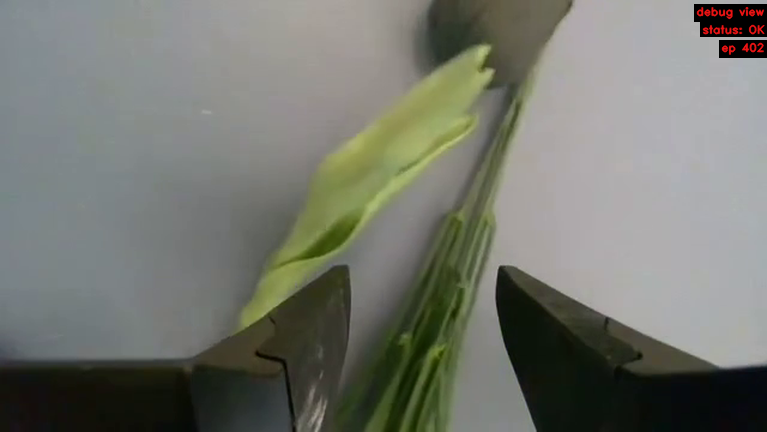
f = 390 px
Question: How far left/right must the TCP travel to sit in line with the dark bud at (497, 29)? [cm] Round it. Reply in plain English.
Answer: Something like 2 cm right.

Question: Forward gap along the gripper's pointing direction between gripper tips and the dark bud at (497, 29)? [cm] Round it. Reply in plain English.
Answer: Around 3 cm to go.

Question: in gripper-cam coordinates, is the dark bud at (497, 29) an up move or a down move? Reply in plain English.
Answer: Move the hand up.

